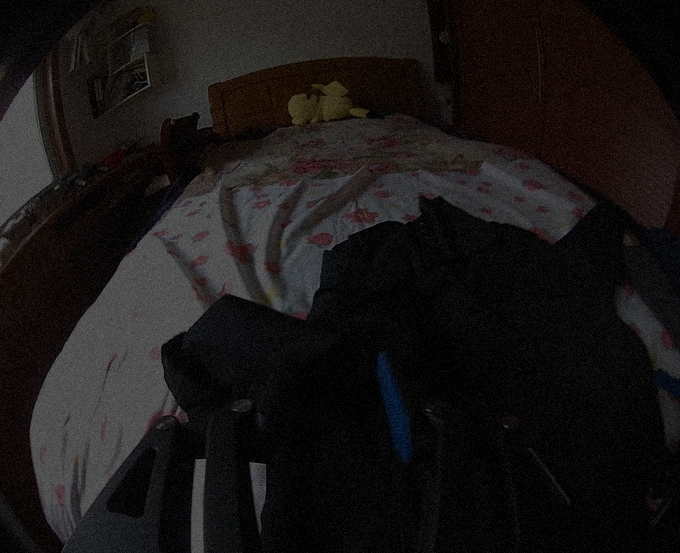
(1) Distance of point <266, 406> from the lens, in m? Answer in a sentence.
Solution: The distance from the camera to point <266, 406> is 0.08 meters.
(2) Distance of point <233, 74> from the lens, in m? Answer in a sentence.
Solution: The distance from the camera to point <233, 74> is 1.26 meters.
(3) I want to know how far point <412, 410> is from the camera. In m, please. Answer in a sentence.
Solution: Measured from the camera, point <412, 410> is 0.08 meters away.
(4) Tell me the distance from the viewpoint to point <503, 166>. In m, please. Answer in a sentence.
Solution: The estimated depth of point <503, 166> from the camera is 0.52 meters.
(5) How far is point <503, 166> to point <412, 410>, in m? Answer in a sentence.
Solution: Point <503, 166> and point <412, 410> are 0.67 meters apart.
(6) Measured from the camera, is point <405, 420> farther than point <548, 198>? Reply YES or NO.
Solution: NO
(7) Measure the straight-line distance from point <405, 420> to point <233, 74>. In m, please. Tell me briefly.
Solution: Straight-line distance, point <405, 420> to point <233, 74>: 2.01 meters.
